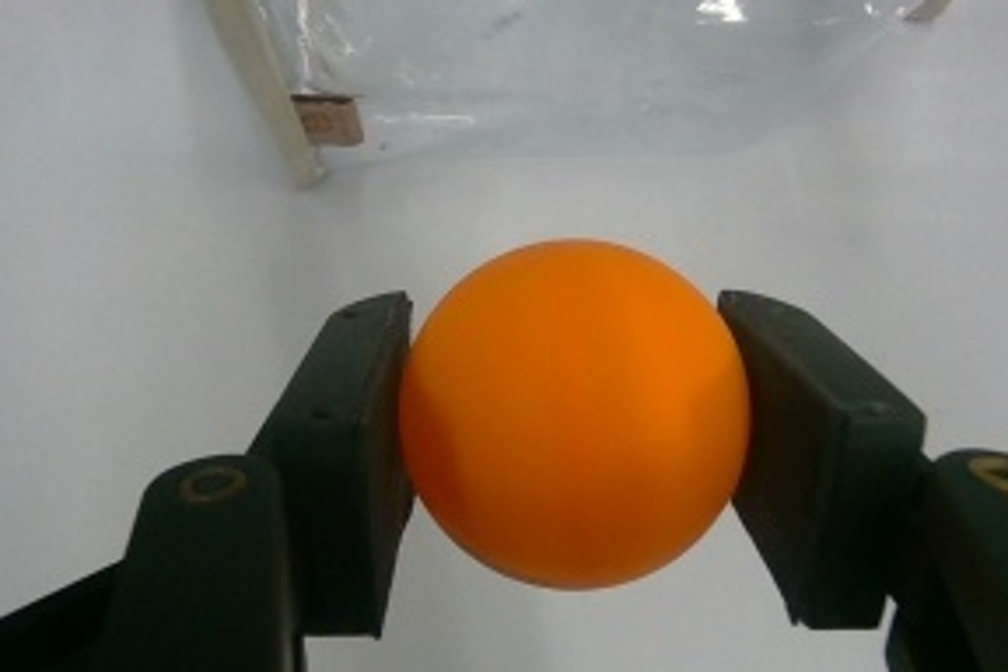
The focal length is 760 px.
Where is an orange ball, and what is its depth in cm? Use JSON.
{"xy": [575, 383], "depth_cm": 8.5}
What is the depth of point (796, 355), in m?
0.087
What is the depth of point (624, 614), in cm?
26.9
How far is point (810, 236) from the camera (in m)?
0.270
